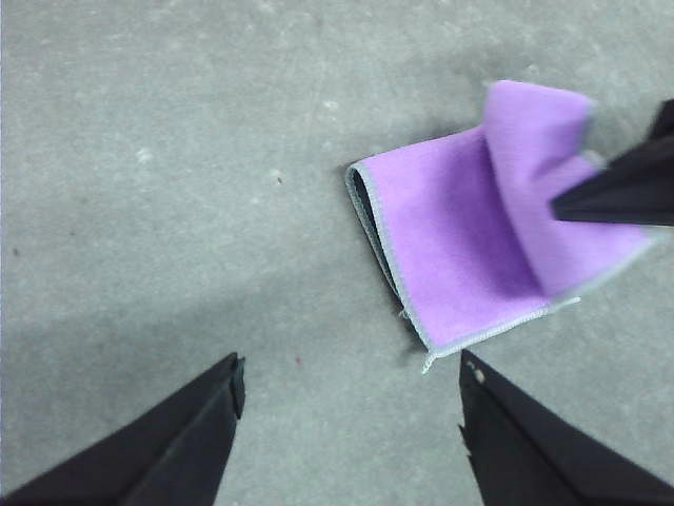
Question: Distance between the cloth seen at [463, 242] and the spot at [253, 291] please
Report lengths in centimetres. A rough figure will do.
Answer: Around 13 cm, point to point.

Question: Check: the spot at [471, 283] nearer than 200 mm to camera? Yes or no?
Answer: no

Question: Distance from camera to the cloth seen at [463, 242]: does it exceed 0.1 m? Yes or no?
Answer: yes

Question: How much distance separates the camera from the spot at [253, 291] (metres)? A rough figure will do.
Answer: 0.28 m or so.

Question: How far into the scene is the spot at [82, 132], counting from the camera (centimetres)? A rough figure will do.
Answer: Its depth is about 29 cm.

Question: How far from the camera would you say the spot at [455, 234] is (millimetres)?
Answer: About 306 mm from the camera.

